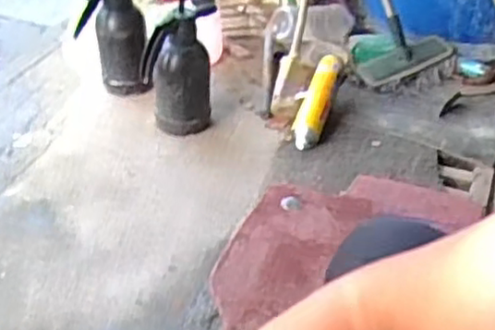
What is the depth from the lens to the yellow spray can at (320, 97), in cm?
160.1
